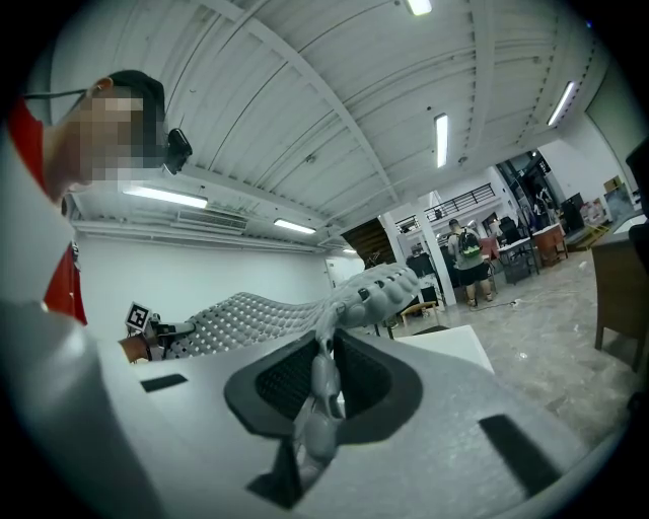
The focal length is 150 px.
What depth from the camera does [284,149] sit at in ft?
5.66

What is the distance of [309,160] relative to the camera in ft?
6.59

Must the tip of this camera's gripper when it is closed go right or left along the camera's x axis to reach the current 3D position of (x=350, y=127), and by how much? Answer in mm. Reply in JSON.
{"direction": "right", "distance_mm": 299}

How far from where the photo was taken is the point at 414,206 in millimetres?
3266

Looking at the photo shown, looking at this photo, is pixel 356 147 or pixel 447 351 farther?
pixel 356 147

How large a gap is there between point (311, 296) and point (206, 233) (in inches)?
134.10

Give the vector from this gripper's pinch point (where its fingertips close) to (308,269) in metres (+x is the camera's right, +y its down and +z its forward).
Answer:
(-0.563, 0.399, 4.971)

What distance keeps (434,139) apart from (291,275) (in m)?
4.59

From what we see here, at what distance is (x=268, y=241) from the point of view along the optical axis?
11.799 feet

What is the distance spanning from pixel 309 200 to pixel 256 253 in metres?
1.99

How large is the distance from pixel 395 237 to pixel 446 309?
8.165 feet

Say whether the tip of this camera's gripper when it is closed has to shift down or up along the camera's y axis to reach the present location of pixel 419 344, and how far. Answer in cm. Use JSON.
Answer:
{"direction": "down", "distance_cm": 56.3}

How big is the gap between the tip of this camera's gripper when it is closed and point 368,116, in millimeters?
2305

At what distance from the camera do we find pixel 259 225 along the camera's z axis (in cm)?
332.8

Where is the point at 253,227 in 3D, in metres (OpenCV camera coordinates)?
(-1.693, -0.654, 3.333)

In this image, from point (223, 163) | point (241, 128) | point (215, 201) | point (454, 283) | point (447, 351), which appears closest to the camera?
point (447, 351)

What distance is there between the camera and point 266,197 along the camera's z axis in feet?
7.70

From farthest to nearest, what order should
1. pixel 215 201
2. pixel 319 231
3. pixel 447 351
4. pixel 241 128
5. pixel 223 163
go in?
pixel 319 231 > pixel 215 201 > pixel 223 163 > pixel 241 128 > pixel 447 351

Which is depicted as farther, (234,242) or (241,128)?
(234,242)

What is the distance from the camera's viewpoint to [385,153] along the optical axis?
7.109 ft

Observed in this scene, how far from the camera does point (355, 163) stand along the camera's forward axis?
229.1 cm

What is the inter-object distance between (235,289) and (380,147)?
12.815ft

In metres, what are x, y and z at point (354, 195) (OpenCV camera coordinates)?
(0.631, -1.337, 3.212)

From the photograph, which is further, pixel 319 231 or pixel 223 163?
pixel 319 231

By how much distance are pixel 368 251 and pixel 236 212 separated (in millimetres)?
4026

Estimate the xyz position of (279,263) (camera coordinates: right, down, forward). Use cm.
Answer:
(-132.0, 21.1, 423.7)

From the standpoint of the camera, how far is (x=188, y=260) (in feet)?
8.09
